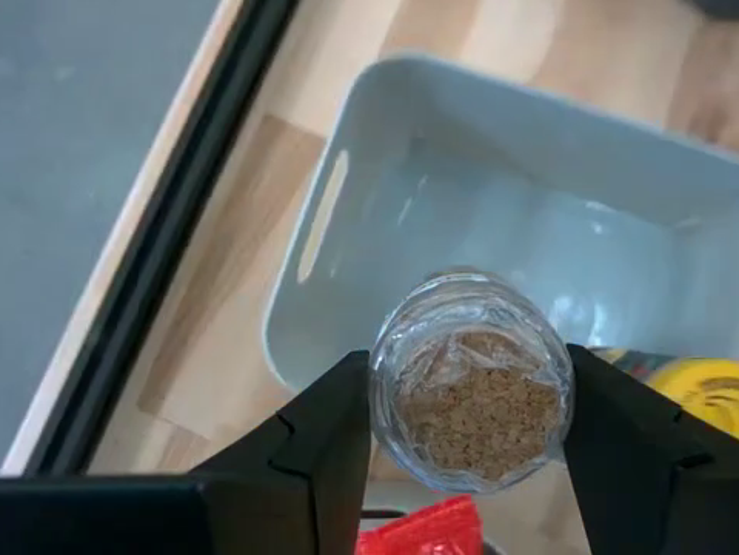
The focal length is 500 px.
So how far away from us is the spot at x=185, y=42 in this picture?
[1] 849 mm
[2] 1216 mm
Answer: 2
So how far away from us is the spot at x=187, y=99 in this picture?
[1] 175 mm
[2] 275 mm
[3] 111 mm
[4] 71 mm
Answer: 2
So how far away from us is the spot at x=70, y=153 in this picture?
[1] 1224 mm
[2] 813 mm
Answer: 1
So how far away from us is the spot at x=20, y=443 in this picture?
[1] 272 mm
[2] 450 mm
[3] 1231 mm
[4] 744 mm
Answer: 1
So how far away from us is the spot at x=311, y=528 in this picture?
[1] 64 mm
[2] 128 mm
Answer: 1
So how far away from us is the spot at x=353, y=363 in this picture?
[1] 211 mm
[2] 460 mm
[3] 97 mm
[4] 44 mm
Answer: 3
Distance from the spot at x=311, y=528 to the spot at x=70, y=153?
[1] 1387 mm
[2] 303 mm
[3] 648 mm
Answer: 1
So how far is the spot at x=185, y=42 from the spot at x=187, y=99?
[1] 1100 mm
[2] 553 mm
Answer: 1
